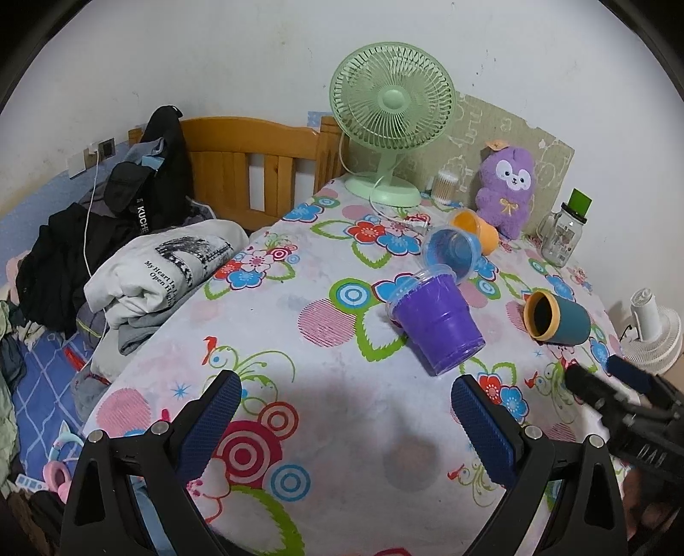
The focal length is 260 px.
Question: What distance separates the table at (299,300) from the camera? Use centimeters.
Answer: 27.5 centimeters

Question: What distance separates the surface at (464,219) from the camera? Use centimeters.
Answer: 38.1 centimeters

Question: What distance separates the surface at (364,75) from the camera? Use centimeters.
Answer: 31.9 centimeters

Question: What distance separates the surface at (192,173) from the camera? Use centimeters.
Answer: 73.4 centimeters

